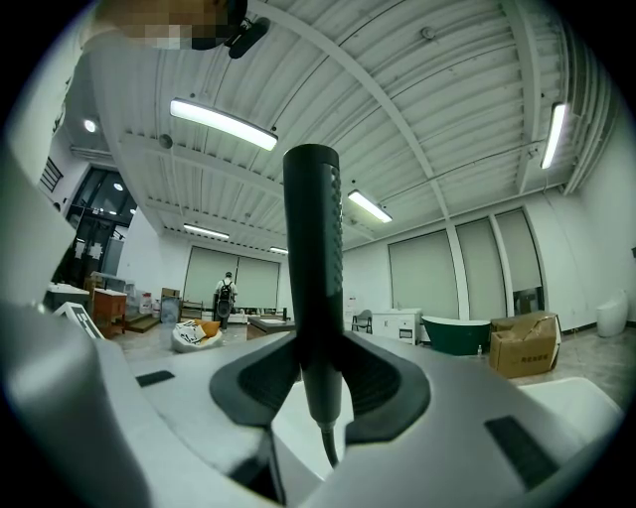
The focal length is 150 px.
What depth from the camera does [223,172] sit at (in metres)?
1.788

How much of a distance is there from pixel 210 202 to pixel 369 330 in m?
4.791

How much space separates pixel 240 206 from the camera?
117.34 inches

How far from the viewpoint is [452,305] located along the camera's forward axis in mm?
2485

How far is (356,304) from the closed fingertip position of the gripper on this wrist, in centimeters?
459.3

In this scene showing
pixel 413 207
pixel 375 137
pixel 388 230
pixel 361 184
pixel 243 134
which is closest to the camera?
pixel 243 134

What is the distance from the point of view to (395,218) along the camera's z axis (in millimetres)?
3355

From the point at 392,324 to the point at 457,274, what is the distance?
1.786 meters

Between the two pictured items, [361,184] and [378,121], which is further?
[361,184]

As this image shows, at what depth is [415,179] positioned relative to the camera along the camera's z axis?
2.099 meters

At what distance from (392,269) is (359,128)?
131.98 inches

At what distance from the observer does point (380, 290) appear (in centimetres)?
388.8

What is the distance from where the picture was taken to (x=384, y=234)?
386.4 centimetres

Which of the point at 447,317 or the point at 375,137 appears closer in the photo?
the point at 375,137

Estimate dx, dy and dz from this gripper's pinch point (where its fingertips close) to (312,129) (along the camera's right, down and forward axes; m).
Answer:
(-0.088, -1.577, 1.371)

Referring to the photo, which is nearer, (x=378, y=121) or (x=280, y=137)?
(x=378, y=121)

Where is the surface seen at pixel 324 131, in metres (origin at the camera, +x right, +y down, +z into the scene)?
(0.048, -1.511, 1.499)

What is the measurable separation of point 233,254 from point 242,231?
1.829 metres

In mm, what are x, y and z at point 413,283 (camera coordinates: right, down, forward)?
(2266, 649, 3274)

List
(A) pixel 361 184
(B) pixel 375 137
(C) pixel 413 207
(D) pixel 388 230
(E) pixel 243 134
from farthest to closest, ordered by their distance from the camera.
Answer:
(D) pixel 388 230 > (C) pixel 413 207 > (A) pixel 361 184 > (B) pixel 375 137 > (E) pixel 243 134

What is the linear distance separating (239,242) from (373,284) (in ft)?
15.133

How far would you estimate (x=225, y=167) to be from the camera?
179.2 cm

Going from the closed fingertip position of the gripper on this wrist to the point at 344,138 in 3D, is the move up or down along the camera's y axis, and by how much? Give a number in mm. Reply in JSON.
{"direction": "up", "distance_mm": 1526}

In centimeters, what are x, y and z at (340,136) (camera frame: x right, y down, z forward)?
(24.0, -145.2, 151.7)

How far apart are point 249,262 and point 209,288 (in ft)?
5.581

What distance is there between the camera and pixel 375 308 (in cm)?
386.0

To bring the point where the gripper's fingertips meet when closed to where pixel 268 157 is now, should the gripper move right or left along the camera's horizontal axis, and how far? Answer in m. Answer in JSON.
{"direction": "left", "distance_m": 0.729}
